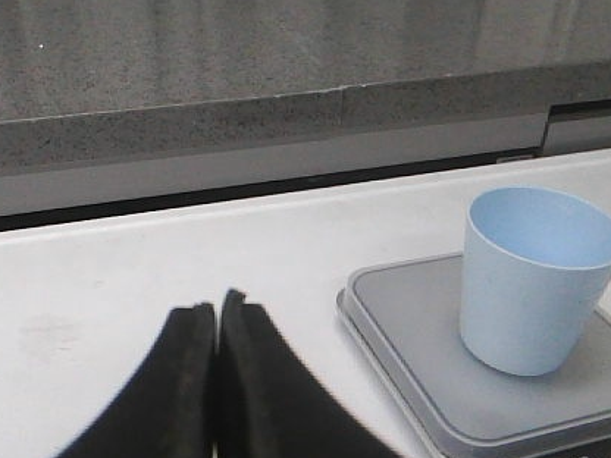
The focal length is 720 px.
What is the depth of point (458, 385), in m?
0.388
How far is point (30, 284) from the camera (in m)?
0.515
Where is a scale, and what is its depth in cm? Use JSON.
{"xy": [572, 449], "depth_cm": 37.0}
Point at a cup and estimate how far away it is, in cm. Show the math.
Position in the image: (516, 298)
Opposite edges: (481, 359), (565, 193)
Apparent size = sqrt((565 - 481)^2 + (359 - 193)^2) = 186 px
True size: about 10.1 cm
Depth = focal length * true size / apparent size = 720 * 10.1 / 186 = 39.1 cm
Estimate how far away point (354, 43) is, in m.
0.674
